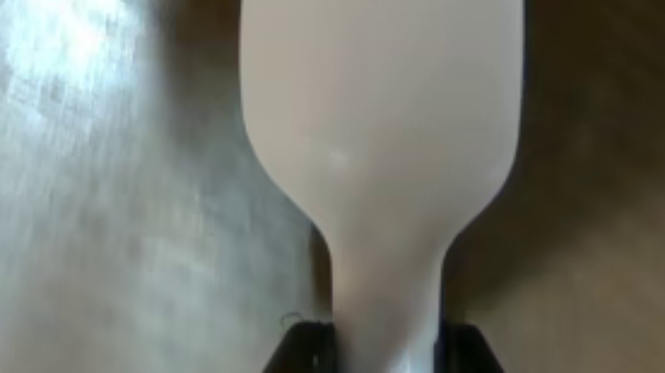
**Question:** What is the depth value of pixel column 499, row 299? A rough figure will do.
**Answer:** 0.10 m

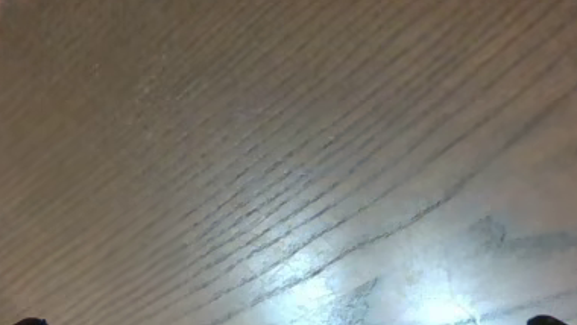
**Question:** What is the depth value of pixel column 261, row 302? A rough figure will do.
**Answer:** 0.23 m

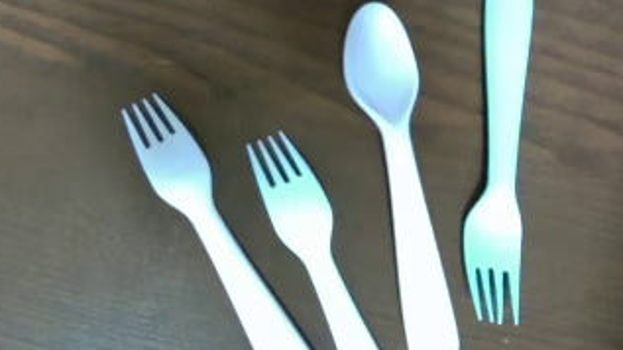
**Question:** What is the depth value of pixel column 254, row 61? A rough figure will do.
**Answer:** 0.29 m

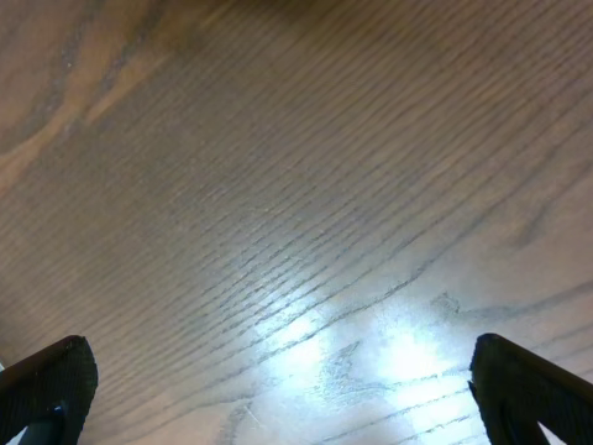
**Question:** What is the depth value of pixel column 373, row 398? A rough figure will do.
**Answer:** 0.24 m

